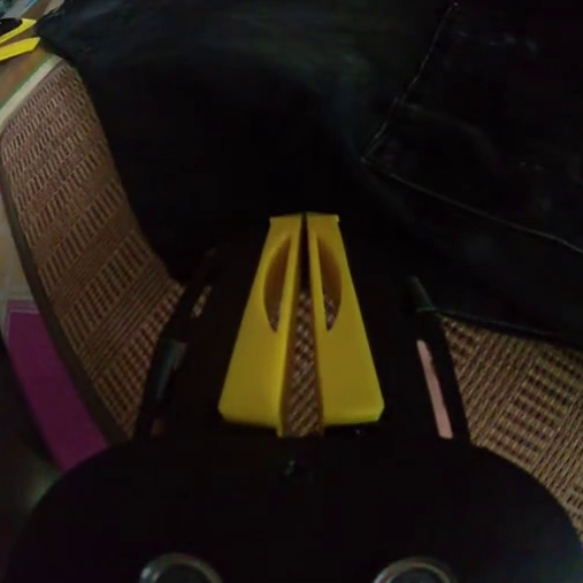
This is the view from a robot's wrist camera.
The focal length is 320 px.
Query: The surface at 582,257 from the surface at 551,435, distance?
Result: 0.105 metres
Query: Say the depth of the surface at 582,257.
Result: It's 0.135 metres away.
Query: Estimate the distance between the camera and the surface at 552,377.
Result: 0.154 metres.
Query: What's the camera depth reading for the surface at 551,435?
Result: Maybe 0.148 metres.
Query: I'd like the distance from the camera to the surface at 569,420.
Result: 0.146 metres from the camera.
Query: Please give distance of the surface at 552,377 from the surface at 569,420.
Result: I'd say 0.031 metres.
